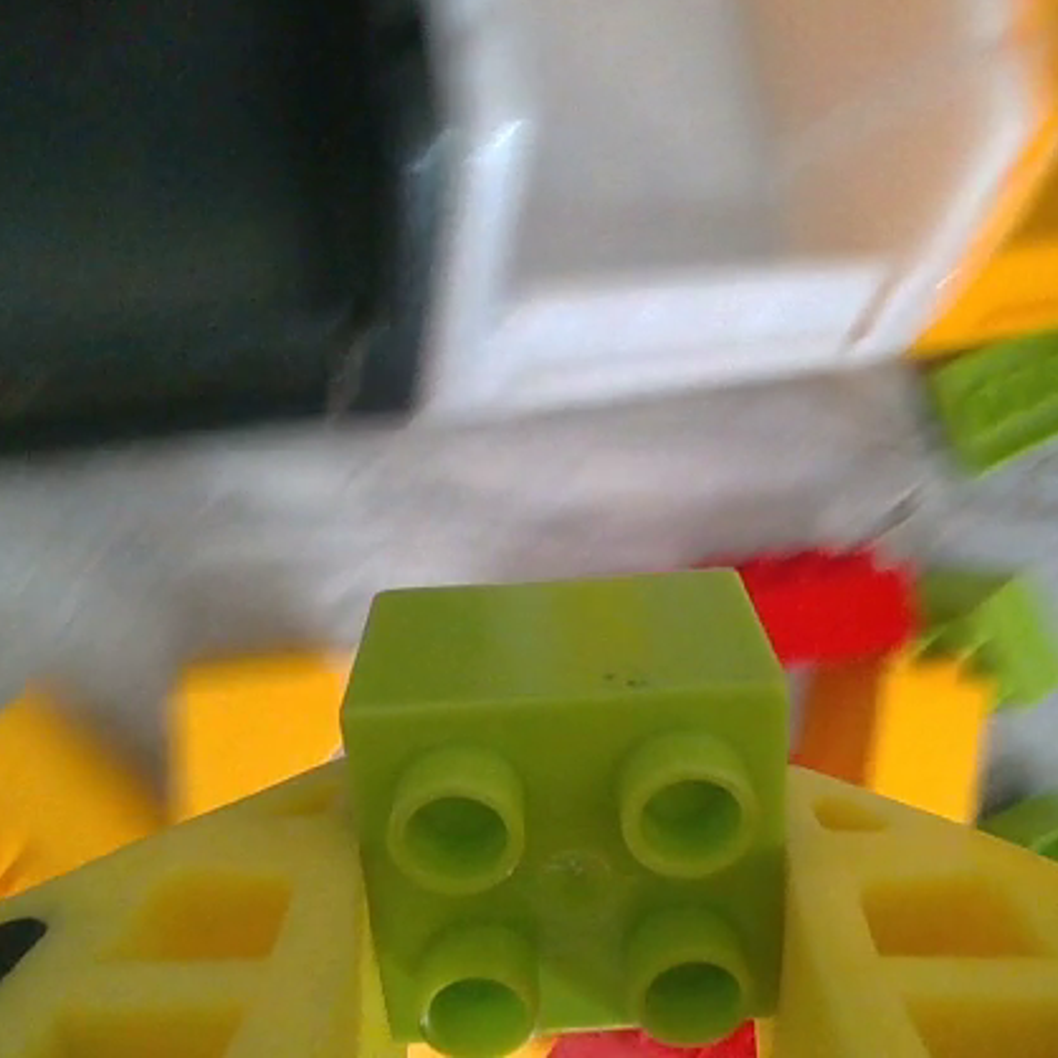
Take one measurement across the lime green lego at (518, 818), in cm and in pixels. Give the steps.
Actual size ≈ 3.0 cm
Opposite edges: (359, 829), (781, 802)
Apparent size = √((781 − 359)² + (829 − 802)²) = 423 px
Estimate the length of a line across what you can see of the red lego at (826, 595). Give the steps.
Actual size ≈ 2.7 cm
Opposite edges: (820, 551), (837, 663)
Apparent size = √((837 − 820)² + (663 − 551)²) = 113 px
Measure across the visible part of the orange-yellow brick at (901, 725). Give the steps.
Actual size ≈ 4.2 cm
Opposite edges: (808, 701), (982, 746)
Apparent size = √((982 − 808)² + (746 − 701)²) = 180 px
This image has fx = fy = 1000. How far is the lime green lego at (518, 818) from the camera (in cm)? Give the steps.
Distance = focal length × actual size / apparent size = 1000 × 3.0 / 423 = 7.1 cm
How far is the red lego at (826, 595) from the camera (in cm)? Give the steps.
Distance = focal length × actual size / apparent size = 1000 × 2.7 / 113 = 23.9 cm
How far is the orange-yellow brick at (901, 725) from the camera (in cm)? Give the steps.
Distance = focal length × actual size / apparent size = 1000 × 4.2 / 180 = 23.3 cm
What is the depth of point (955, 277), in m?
0.224
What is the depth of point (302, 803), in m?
0.081
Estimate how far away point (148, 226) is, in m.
0.205
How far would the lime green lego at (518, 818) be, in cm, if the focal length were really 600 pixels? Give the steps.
Distance = focal length × actual size / apparent size = 600 × 3.0 / 423 = 4.3 cm
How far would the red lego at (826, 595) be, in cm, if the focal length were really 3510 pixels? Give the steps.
Distance = focal length × actual size / apparent size = 3510 × 2.7 / 113 = 83.9 cm
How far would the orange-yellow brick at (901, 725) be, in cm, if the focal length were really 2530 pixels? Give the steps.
Distance = focal length × actual size / apparent size = 2530 × 4.2 / 180 = 59.0 cm
